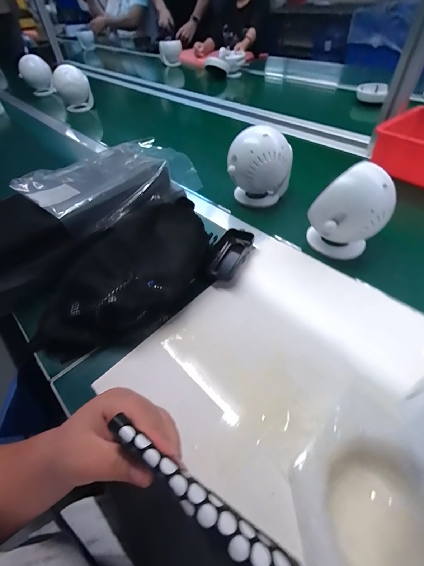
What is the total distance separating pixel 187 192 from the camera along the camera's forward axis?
50.7cm

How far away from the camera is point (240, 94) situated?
1231 millimetres

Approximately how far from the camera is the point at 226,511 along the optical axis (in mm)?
153

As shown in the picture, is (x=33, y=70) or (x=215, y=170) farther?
(x=215, y=170)

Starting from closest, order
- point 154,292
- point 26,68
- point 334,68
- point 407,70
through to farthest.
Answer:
point 154,292 < point 407,70 < point 26,68 < point 334,68

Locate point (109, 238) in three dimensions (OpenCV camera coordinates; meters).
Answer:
(-0.153, -0.067, 0.401)

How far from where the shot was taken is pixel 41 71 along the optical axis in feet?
3.50

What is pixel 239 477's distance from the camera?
24.6 centimetres

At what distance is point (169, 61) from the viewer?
140.1 centimetres

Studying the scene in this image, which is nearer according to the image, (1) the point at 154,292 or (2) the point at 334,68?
(1) the point at 154,292

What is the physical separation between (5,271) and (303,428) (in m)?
0.41

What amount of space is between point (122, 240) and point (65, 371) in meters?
0.19

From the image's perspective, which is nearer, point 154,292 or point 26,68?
point 154,292

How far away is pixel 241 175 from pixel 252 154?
4.0 centimetres

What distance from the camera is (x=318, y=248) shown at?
1.461 ft

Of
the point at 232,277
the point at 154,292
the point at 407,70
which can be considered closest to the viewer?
the point at 154,292

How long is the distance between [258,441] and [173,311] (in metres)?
0.19

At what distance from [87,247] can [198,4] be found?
1991 mm

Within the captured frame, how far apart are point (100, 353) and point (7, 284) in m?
0.16

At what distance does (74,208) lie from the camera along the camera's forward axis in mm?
376

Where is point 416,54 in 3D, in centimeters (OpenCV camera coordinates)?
(40.6, -45.3, 53.1)

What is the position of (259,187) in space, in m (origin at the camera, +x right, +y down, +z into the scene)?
(0.089, -0.180, 0.508)

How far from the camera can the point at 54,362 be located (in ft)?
1.09
